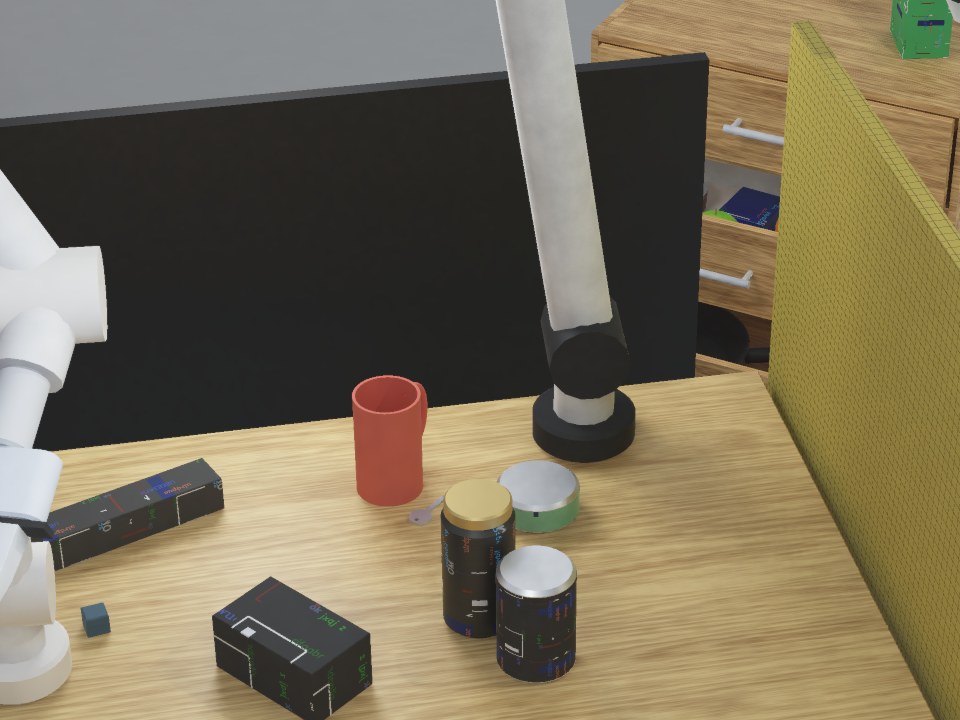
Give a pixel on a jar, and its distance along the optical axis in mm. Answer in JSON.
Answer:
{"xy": [474, 553], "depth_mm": 2199}

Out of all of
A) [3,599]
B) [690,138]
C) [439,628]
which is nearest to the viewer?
[3,599]

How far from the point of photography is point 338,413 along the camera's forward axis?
2911 mm

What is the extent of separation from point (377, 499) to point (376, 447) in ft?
0.215

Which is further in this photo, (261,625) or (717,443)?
(717,443)

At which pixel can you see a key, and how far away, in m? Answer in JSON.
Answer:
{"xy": [423, 514], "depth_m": 2.419}

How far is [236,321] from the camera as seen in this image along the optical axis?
9.227ft

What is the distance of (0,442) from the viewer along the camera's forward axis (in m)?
1.784

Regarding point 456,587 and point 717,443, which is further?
point 717,443

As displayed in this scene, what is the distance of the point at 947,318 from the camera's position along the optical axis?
206.0 cm

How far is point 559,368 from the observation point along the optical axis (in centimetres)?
243.4

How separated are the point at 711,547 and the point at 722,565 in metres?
0.030

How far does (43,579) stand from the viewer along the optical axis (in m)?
2.140

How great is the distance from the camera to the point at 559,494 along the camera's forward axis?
7.848ft

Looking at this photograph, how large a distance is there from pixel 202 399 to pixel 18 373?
105.7 centimetres

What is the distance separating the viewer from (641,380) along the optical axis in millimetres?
2968

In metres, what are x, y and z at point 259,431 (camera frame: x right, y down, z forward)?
(-0.235, 0.076, 2.550)

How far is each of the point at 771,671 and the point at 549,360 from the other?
41.4 cm

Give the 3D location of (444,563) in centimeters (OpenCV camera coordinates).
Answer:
(-3.3, 19.0, 223.2)
